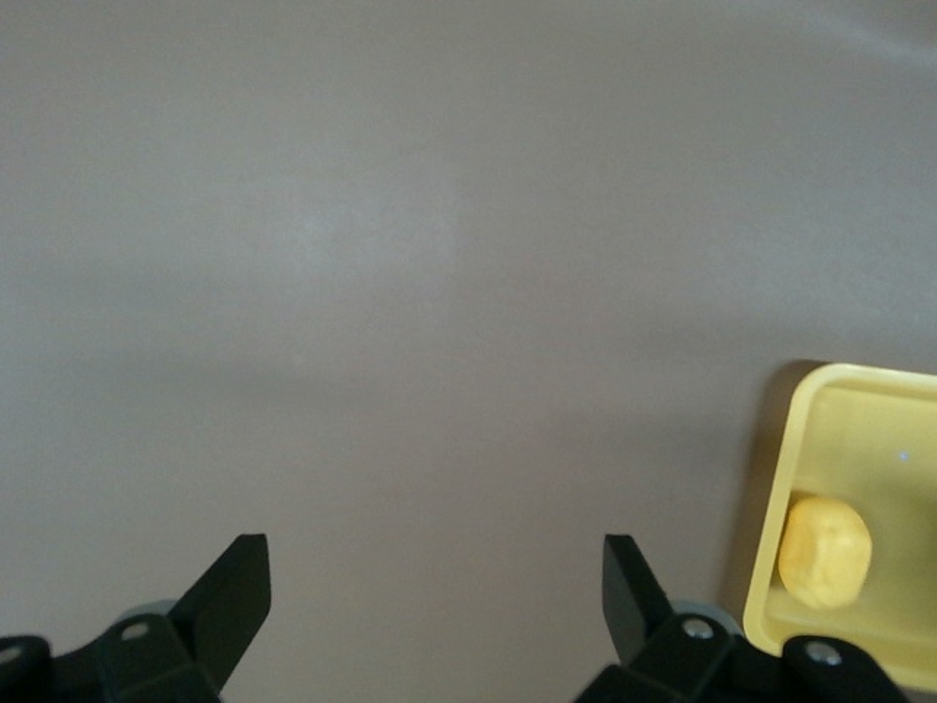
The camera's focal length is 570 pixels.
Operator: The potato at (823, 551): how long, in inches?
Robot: 3.6 in
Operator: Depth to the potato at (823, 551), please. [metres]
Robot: 0.449 m
